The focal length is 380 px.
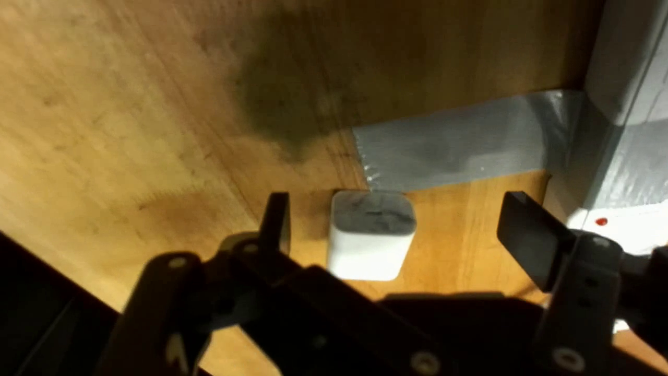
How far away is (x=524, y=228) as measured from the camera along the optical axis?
144mm

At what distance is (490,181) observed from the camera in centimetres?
19.1

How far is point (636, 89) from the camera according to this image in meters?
0.121

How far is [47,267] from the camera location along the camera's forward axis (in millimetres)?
257

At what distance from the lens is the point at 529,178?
0.189 meters

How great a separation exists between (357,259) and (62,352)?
0.225 metres

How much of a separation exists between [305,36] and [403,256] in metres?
0.110

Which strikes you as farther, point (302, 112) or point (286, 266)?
point (302, 112)

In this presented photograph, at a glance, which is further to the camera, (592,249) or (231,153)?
(231,153)

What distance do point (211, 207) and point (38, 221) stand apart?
10.1 centimetres

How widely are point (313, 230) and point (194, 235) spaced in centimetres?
7.0

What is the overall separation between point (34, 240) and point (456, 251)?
0.838ft

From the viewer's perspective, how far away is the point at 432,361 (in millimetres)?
67

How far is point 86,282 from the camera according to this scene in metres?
0.266

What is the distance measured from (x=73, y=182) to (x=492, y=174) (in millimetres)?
208

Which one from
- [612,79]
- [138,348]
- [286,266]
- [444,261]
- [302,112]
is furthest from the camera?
[444,261]

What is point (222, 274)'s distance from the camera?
110mm

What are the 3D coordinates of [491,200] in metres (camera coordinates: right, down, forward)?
(0.082, 0.005, 0.202)

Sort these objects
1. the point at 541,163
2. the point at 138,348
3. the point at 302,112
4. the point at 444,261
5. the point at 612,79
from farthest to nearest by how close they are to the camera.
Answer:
the point at 444,261
the point at 541,163
the point at 302,112
the point at 612,79
the point at 138,348

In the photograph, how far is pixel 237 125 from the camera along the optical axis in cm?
16.5

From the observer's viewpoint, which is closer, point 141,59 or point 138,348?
point 138,348

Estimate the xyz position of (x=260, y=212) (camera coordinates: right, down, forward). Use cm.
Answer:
(-4.1, 1.2, 20.9)

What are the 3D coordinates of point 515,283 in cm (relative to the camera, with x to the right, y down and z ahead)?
(12.4, 6.4, 26.4)
